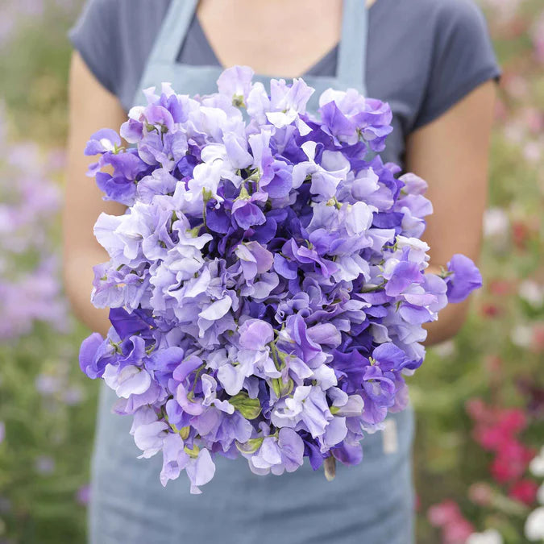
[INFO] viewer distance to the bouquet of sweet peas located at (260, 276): 903 mm
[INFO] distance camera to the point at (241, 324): 897 mm
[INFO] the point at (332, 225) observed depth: 912 mm
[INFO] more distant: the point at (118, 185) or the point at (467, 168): the point at (467, 168)
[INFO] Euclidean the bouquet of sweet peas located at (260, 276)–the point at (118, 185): 151 mm
